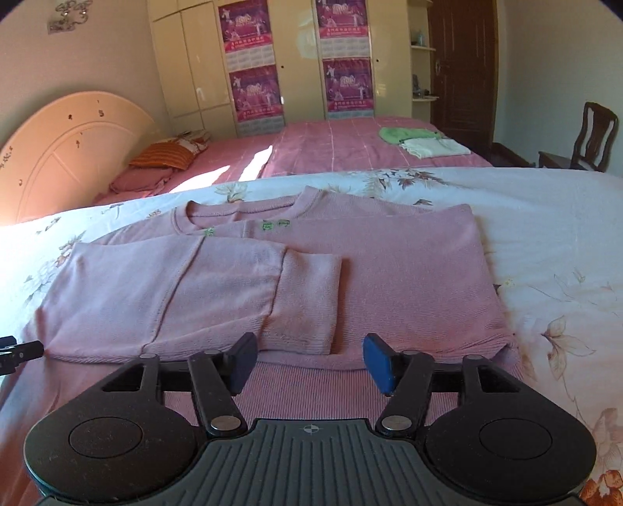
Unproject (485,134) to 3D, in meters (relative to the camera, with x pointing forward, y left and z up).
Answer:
(2.566, -1.931, 1.512)

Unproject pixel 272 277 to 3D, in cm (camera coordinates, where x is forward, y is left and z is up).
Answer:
(24.8, 3.4, -0.7)

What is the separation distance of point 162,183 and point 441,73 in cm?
267.7

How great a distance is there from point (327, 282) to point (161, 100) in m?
2.498

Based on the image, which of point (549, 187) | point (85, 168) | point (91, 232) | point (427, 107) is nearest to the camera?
point (549, 187)

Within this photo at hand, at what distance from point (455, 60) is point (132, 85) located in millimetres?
2871

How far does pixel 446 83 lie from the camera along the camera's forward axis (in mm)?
2245

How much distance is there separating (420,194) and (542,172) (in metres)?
0.281

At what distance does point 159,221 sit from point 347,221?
258 mm

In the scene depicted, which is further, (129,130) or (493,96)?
(493,96)

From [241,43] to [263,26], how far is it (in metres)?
0.220

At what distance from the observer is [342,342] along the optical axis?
196 mm

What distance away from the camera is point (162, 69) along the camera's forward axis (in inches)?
68.63

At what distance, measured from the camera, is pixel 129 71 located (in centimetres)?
139.1

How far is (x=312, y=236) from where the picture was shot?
290 mm

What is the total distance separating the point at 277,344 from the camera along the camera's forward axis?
19.5 centimetres

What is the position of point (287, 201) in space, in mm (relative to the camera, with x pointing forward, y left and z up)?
(353, 30, 85)

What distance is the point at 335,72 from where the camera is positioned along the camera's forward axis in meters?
1.913

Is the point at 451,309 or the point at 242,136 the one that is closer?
the point at 451,309

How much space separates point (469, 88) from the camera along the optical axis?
2258 mm

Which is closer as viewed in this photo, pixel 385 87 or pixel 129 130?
pixel 129 130

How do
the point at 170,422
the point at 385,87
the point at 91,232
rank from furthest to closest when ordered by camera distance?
the point at 385,87
the point at 91,232
the point at 170,422

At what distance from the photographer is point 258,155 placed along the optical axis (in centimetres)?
145.0
